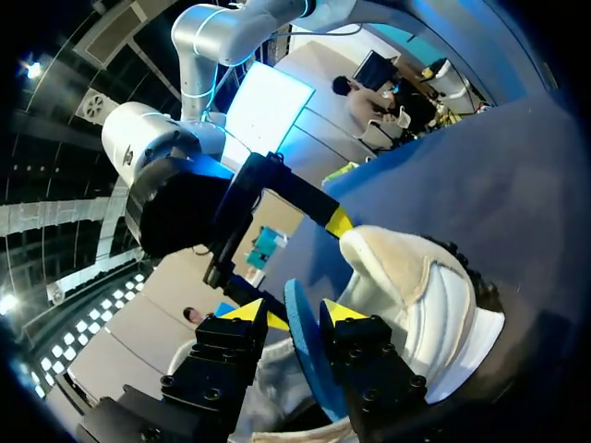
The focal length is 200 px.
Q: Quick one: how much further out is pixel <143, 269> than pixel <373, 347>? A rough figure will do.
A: With pixel <373, 347> set to zero depth, pixel <143, 269> sits at 4.9m.
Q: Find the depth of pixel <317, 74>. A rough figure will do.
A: Along the camera's viewing axis, pixel <317, 74> is 1.8m out.
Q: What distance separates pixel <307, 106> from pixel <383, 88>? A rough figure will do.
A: The estimated distance from pixel <383, 88> to pixel <307, 106> is 1.1m.
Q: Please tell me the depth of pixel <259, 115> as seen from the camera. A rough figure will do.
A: Along the camera's viewing axis, pixel <259, 115> is 1.6m out.
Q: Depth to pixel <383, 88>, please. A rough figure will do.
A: The distance from the camera to pixel <383, 88> is 1.7m.
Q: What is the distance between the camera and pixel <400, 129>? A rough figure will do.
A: Pixel <400, 129> appears at a camera distance of 1.5m.
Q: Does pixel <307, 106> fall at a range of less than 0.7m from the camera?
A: No.
